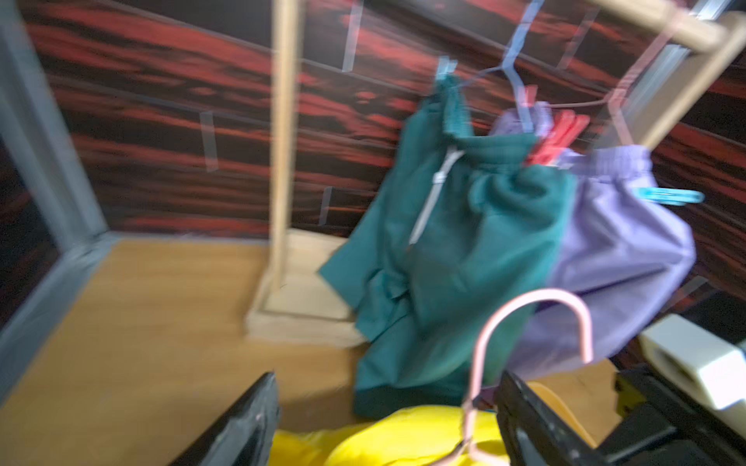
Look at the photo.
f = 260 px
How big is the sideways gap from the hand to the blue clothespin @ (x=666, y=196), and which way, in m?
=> Right 0.324 m.
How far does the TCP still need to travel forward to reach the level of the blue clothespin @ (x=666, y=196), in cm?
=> 22.2 cm.
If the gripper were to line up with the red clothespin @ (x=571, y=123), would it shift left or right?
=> Right.
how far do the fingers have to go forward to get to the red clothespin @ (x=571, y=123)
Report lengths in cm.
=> 18.9 cm.
